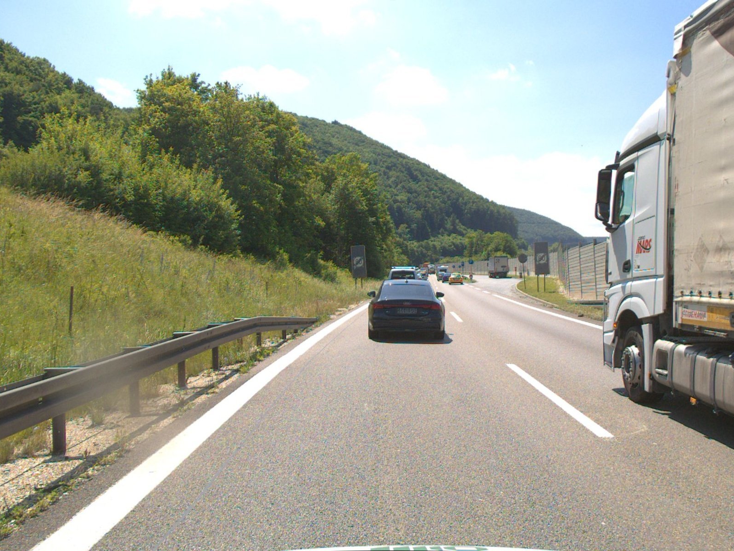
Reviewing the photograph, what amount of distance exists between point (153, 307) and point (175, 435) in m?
13.2

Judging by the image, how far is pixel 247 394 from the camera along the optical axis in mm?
9636

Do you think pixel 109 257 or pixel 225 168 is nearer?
pixel 109 257

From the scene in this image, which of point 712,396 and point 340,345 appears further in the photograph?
point 340,345

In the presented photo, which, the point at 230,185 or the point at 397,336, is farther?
the point at 230,185

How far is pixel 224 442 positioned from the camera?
272 inches

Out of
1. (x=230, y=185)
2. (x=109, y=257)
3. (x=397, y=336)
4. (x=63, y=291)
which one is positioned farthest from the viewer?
(x=230, y=185)

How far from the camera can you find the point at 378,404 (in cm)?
883

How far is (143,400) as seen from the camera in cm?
920

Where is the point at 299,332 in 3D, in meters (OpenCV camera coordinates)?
(-1.75, 1.40, 19.21)

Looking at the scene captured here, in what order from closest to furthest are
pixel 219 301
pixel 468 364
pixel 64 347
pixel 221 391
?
pixel 221 391 → pixel 64 347 → pixel 468 364 → pixel 219 301

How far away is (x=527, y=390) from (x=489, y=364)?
2.99 m

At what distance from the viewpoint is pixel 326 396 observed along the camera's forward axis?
30.9ft

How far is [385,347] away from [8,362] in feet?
25.5

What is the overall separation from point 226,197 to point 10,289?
1242 inches

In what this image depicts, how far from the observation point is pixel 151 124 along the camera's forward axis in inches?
2027

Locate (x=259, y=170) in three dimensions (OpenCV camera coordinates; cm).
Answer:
(-864, -804, 5973)

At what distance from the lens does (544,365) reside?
511 inches

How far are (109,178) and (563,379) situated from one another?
31.0 m

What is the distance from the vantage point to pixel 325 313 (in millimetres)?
26565

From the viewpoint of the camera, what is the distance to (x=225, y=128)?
53049 millimetres

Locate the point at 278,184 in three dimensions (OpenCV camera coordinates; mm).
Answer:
(-6457, -6321, 54375)

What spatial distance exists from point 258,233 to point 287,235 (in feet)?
21.9
